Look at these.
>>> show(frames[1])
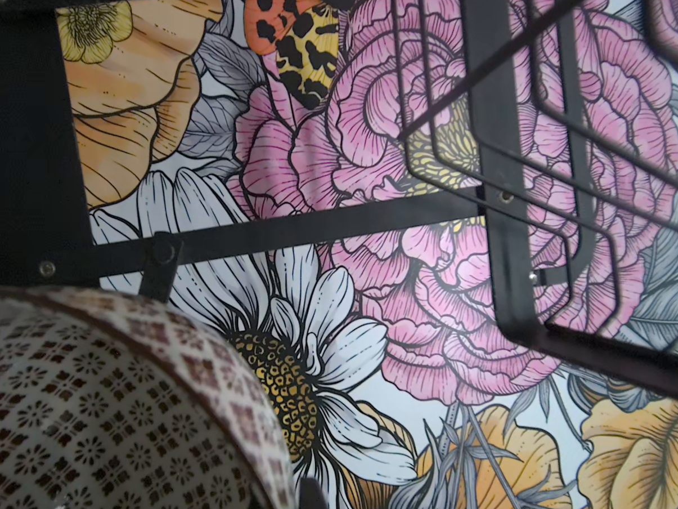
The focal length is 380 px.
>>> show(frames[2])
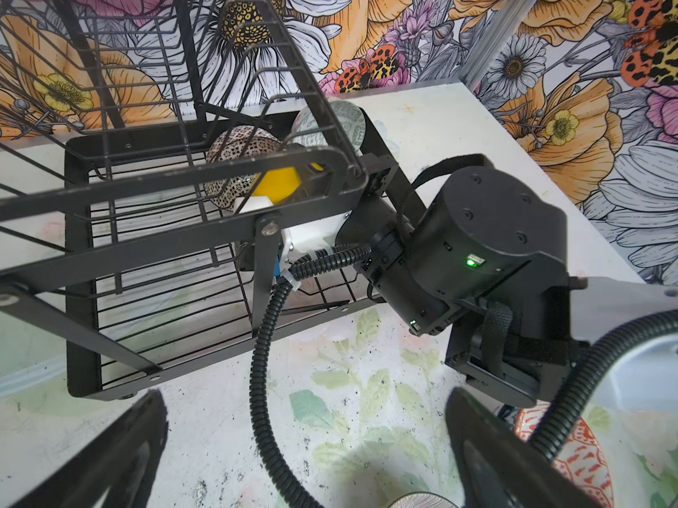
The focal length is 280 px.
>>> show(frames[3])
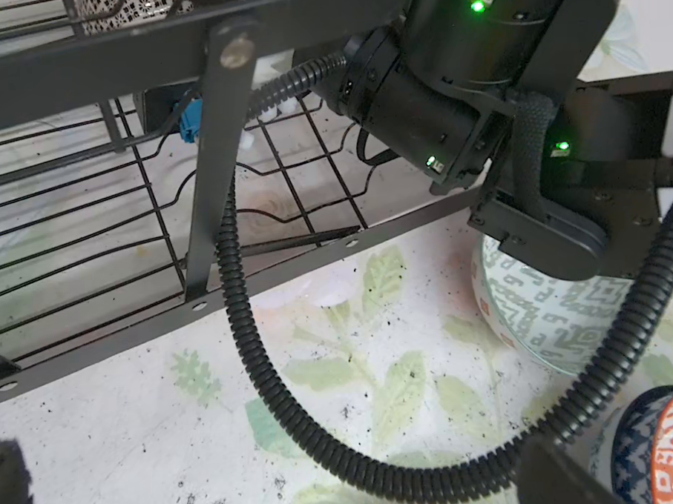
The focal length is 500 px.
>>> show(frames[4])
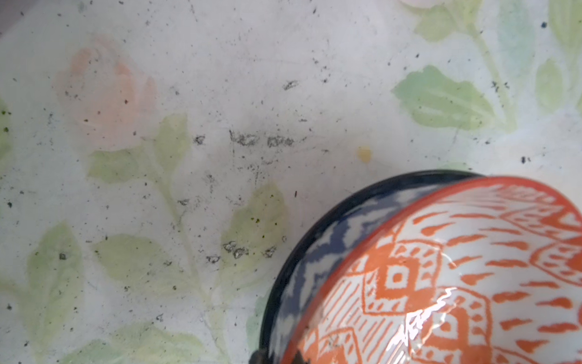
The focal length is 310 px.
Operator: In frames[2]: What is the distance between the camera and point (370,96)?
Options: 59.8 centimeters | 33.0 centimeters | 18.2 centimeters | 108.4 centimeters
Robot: 59.8 centimeters
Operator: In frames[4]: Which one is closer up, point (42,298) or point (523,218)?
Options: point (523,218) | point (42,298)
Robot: point (523,218)
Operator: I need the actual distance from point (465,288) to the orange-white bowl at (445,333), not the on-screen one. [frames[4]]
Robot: 2.1 centimeters
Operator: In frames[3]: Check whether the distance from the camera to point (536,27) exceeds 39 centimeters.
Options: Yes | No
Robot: No
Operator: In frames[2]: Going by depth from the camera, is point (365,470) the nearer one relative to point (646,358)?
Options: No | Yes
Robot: No
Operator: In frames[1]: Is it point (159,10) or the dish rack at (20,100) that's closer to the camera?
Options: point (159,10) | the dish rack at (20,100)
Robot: the dish rack at (20,100)
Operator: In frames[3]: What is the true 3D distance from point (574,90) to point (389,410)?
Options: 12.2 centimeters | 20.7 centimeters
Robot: 20.7 centimeters
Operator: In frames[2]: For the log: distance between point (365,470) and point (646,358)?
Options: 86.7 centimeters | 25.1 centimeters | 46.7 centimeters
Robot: 25.1 centimeters
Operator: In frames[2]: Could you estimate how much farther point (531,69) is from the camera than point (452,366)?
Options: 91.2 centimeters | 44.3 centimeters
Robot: 44.3 centimeters
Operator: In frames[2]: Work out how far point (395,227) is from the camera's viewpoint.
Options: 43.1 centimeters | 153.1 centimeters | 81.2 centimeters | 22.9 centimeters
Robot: 22.9 centimeters
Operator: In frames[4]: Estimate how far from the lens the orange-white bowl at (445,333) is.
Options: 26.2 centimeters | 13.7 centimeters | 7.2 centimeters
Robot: 13.7 centimeters
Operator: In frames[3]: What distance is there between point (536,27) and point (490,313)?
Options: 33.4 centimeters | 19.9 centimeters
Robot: 19.9 centimeters
